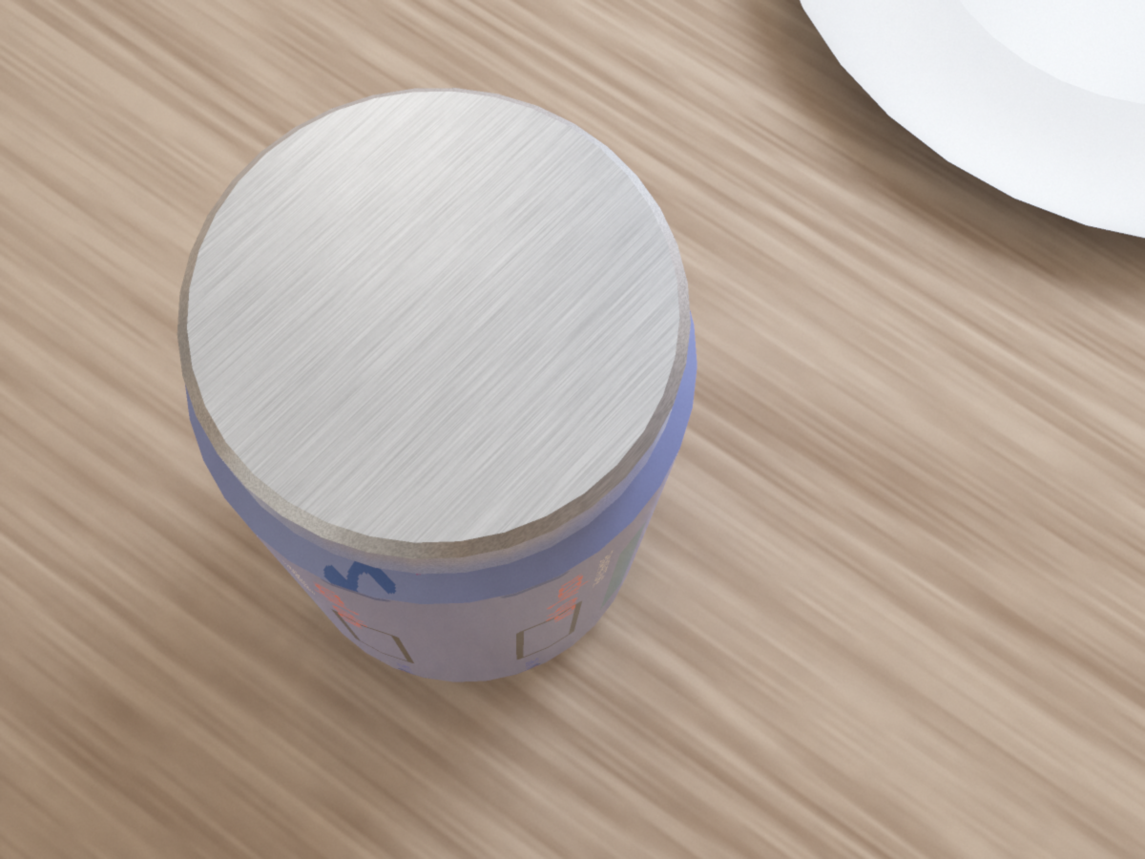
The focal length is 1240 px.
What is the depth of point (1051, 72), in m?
0.361
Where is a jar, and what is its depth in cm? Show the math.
Position in the image: (442, 372)
Opposite edges: (258, 537), (649, 194)
Span in pixels = sqrt((649 - 258)**2 + (537 - 194)**2) = 520 px
Physical span ~ 8.3 cm
Distance from the camera = focal length * physical span / span in pixels = 1240 * 8.3 / 520 = 19.8 cm
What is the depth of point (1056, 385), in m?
0.335
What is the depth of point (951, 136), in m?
0.342
